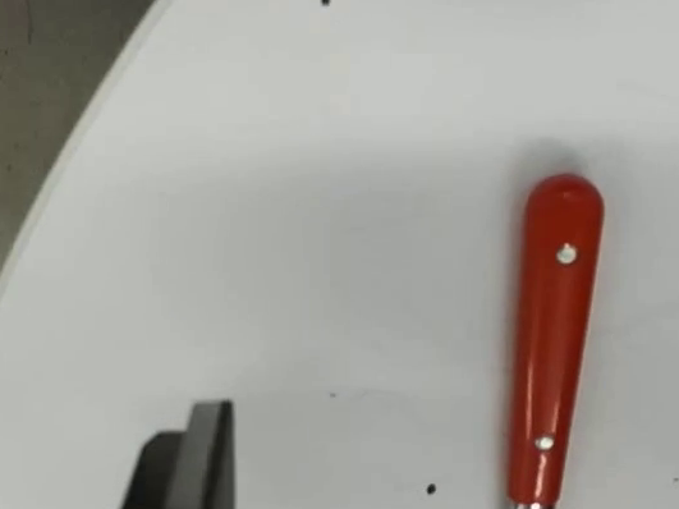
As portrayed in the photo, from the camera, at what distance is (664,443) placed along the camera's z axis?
0.796 feet

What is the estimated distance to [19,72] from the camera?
92.9cm

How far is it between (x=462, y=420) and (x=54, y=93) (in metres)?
0.79

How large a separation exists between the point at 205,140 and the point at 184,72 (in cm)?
1.5

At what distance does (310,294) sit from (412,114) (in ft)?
0.16

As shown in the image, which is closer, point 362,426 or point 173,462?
point 173,462

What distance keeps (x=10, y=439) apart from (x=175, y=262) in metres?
0.07

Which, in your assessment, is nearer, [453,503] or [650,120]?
[650,120]

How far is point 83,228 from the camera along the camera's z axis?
0.22 metres

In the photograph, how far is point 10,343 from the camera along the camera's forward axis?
0.23 metres

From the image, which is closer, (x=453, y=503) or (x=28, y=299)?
(x=28, y=299)

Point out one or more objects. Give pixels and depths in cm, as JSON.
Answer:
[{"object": "spoon", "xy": [555, 343], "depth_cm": 22.2}]

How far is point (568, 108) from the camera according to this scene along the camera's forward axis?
21.2cm

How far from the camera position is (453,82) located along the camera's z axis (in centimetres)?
21.0

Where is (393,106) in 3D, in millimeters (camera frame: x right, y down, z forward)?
(12, -32, 211)

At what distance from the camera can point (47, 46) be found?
3.023 ft

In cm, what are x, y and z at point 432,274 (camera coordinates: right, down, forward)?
(2.2, 0.5, 22.5)

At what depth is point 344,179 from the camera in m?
0.22
